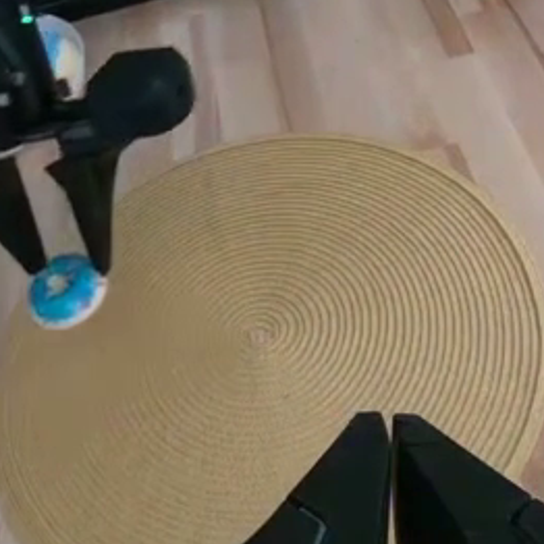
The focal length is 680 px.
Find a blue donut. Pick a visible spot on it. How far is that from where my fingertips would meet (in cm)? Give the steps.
Where the fingertips would meet: pixel (401, 448), depth: about 10.9 cm
Blue donut: pixel (69, 287), depth: about 37.8 cm
Ahead = object depth - fingertip depth = 37.8 - 10.9 = 26.9 cm
Right of the fingertips: about -16.0 cm
Down from the fingertips: about -4.4 cm
Total distance = sqrt(ahead^2 + right^2 + down^2) = sqrt(26.9^2 + (-16.0)^2 + (-4.4)^2) = 31.6 cm
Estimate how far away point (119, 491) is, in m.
0.399
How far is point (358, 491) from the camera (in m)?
0.078
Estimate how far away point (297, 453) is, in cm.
39.5
